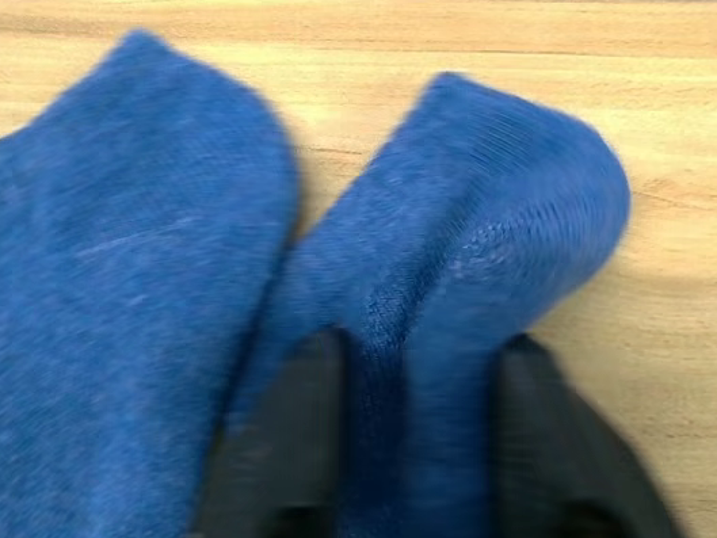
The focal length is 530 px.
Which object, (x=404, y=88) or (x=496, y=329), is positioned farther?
(x=404, y=88)

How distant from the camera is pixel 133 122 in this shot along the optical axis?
0.418 feet

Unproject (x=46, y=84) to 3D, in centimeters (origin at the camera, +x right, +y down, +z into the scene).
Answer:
(-8.6, -5.1, 14.5)

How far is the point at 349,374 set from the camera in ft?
0.284

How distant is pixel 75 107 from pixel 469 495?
12.4cm

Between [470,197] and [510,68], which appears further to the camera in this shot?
[510,68]

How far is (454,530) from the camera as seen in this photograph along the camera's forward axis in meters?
0.080

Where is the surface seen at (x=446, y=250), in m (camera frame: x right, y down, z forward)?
(0.016, -0.003, 0.095)

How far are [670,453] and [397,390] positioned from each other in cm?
5.7

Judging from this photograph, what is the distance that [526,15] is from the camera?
0.483ft

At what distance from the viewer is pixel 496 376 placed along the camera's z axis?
0.262ft

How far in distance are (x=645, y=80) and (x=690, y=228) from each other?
0.044 metres

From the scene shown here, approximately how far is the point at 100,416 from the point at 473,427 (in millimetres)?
64

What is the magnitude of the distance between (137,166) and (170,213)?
21 millimetres

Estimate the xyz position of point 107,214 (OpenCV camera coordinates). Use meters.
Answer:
(-0.053, -0.011, 0.112)

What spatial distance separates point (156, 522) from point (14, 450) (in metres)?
0.034

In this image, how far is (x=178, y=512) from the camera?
3.13 inches

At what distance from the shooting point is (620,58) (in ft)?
0.463

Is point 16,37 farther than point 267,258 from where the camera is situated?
Yes

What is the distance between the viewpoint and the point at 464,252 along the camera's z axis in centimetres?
9.0

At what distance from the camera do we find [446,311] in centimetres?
8.8
